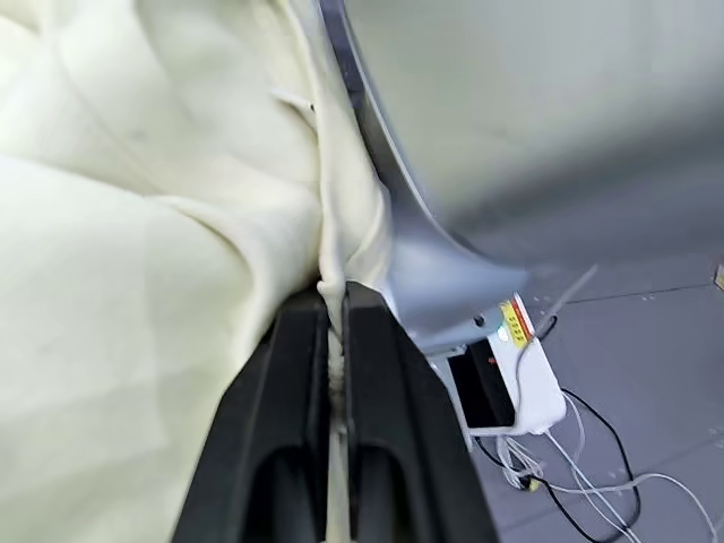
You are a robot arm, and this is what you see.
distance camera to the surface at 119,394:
6.6 cm
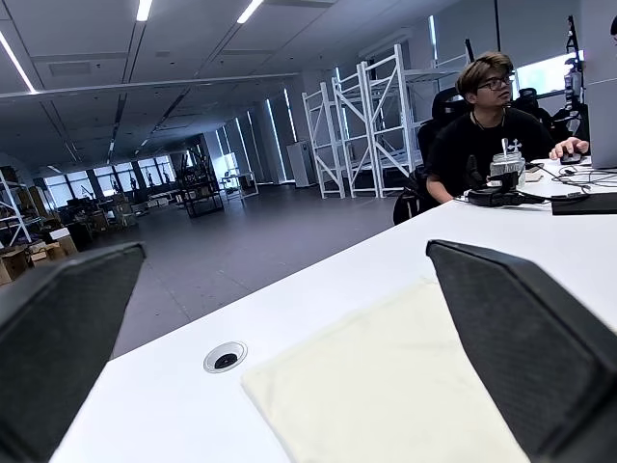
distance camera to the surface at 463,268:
7.7 cm
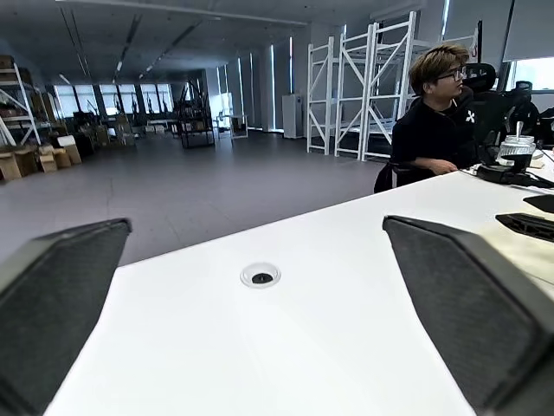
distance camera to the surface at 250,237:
55.6 cm
